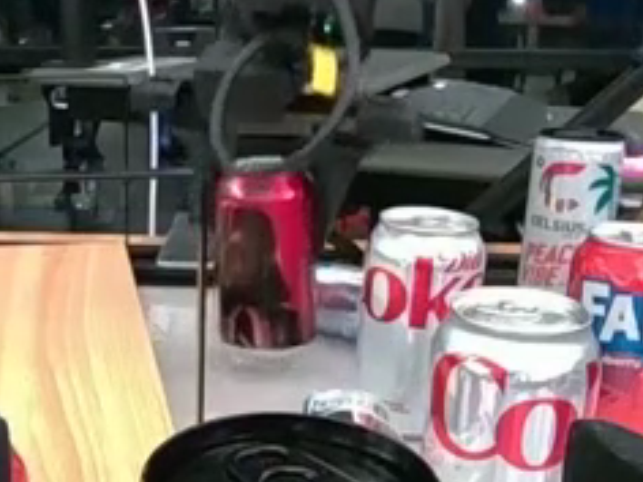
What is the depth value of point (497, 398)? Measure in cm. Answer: approx. 33.3 cm
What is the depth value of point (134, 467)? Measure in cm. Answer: approx. 36.5 cm
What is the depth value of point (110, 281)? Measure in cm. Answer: approx. 60.8 cm
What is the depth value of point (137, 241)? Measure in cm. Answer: approx. 82.4 cm
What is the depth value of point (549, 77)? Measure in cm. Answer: approx. 356.8 cm
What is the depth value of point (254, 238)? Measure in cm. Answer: approx. 55.1 cm
